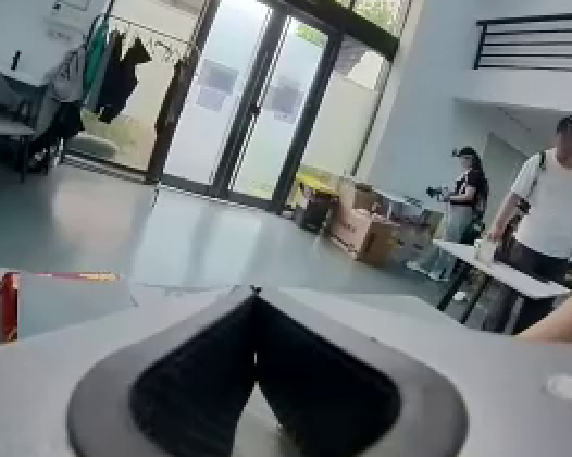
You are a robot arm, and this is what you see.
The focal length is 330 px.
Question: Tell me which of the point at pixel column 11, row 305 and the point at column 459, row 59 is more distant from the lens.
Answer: point at column 459, row 59

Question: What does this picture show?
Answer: A tilted view over a dark gripper's jaws of a bright room with glass doors, hanging clothes, cardboard boxes and people standing near a white table.

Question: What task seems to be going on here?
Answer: No clear task can be seen; the gripper's jaws look empty.

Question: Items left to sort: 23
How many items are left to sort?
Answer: 23 items

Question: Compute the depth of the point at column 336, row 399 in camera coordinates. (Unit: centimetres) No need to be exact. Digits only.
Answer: 11

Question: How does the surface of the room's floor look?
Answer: Smooth, grey and slightly shiny

